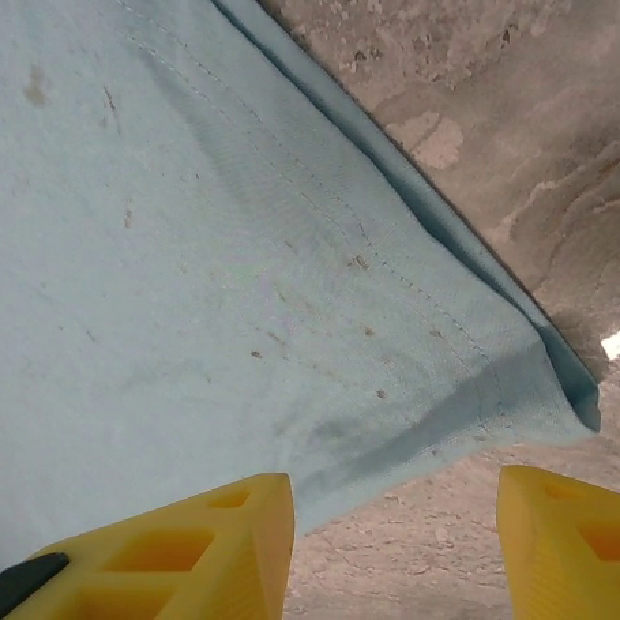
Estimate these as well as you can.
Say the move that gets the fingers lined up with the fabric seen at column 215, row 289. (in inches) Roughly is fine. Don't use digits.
left: two inches, up: zero inches
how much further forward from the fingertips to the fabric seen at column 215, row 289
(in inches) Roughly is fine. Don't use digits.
three inches
